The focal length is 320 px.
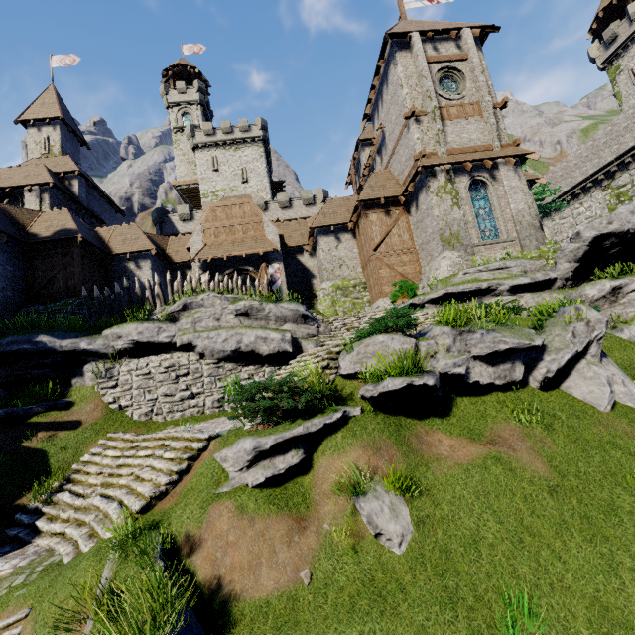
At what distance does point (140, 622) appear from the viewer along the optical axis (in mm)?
4297

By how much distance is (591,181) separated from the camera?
82.2ft

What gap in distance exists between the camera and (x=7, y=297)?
17.4m

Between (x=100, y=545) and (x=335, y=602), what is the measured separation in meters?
4.68

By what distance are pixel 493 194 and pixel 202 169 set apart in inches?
1596

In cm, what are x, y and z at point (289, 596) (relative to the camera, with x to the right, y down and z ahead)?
(-48, 476, 541)

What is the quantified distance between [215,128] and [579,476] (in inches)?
2134

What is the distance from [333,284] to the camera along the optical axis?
74.2ft

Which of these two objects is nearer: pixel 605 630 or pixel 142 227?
pixel 605 630

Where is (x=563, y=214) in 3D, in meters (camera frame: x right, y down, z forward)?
(21.93, -9.17, 28.36)

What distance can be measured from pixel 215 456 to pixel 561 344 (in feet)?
31.2

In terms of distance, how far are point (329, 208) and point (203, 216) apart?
9489mm

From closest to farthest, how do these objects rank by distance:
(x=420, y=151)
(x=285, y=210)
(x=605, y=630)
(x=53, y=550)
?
(x=605, y=630), (x=53, y=550), (x=420, y=151), (x=285, y=210)

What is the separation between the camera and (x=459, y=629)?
4.68 m

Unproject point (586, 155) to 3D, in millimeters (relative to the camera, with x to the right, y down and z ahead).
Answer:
(21184, -12757, 24969)

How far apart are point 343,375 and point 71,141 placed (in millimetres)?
38941

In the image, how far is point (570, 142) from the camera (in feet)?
234

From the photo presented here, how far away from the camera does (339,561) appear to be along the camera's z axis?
18.9ft

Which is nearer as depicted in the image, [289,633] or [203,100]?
[289,633]

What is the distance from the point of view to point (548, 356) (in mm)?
8578

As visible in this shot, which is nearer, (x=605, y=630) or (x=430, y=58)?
(x=605, y=630)

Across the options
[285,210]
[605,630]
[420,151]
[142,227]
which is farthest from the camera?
[142,227]

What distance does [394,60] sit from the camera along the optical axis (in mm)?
19969
